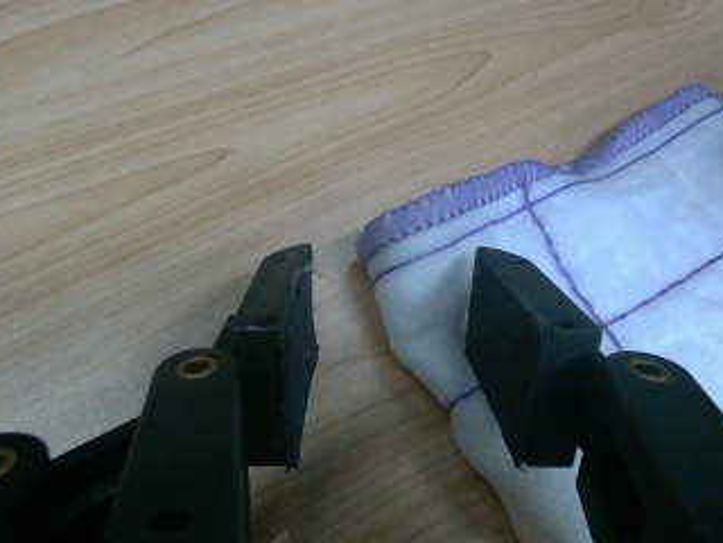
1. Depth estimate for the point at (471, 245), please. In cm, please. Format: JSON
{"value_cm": 10.2}
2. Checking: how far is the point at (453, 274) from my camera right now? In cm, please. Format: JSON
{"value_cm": 9.9}
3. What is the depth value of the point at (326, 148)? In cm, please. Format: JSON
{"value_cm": 13.7}
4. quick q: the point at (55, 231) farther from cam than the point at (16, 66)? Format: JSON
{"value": false}
